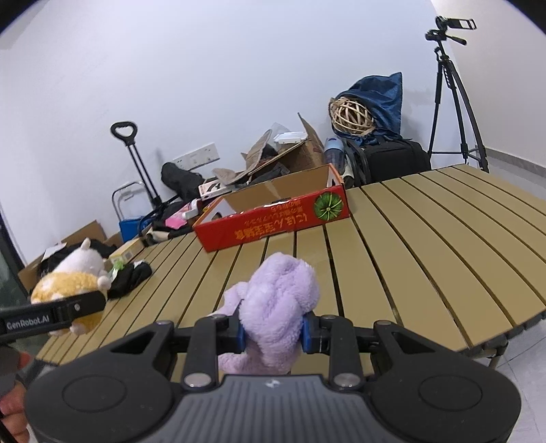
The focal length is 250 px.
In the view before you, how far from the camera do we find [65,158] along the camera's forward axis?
1.23 metres

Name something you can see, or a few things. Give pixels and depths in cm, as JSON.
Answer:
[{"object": "yellow toy", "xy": [72, 283], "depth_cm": 16.6}, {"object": "purple plush toy", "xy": [278, 307], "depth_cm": 10.9}]

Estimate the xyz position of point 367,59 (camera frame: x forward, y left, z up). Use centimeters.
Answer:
(92.4, -45.3, 90.9)

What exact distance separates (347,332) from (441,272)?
261 mm

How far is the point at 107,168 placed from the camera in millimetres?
1274

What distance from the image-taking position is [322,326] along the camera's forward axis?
0.10 metres

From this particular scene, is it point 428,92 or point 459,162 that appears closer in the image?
point 428,92

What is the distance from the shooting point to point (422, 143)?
109.4 centimetres

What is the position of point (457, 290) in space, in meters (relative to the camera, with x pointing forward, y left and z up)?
(0.233, -0.210, -0.051)

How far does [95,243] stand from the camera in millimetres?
1216

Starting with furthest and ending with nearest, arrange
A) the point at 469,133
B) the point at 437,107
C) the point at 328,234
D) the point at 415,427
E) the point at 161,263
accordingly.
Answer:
the point at 469,133 > the point at 437,107 > the point at 161,263 > the point at 328,234 > the point at 415,427

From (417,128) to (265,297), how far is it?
136.4cm

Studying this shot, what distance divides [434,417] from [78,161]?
6.213ft

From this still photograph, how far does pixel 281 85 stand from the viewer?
3.405ft

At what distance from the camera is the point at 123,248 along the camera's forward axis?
0.76 m

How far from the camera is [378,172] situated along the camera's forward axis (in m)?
0.79

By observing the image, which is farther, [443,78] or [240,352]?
[443,78]

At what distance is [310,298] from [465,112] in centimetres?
150.1
